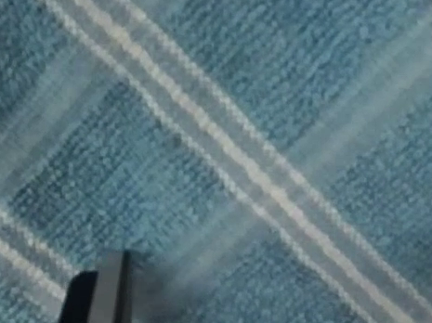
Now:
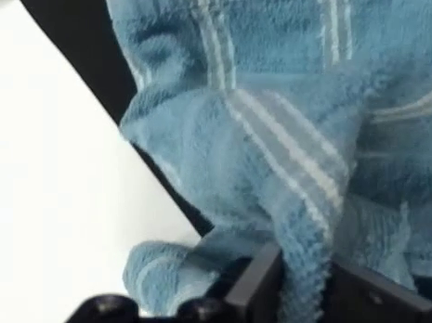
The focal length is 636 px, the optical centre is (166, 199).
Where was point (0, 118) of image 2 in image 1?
out of view
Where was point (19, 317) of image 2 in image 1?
out of view
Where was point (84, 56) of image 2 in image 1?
out of view
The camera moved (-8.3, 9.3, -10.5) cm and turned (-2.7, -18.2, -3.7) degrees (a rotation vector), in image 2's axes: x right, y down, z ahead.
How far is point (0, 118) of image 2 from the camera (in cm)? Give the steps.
Same point in image 1: out of view, so can't triangulate
Depth ≈ 39.1 cm
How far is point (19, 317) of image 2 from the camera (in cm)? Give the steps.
Same point in image 1: out of view, so can't triangulate
Depth ≈ 44.3 cm
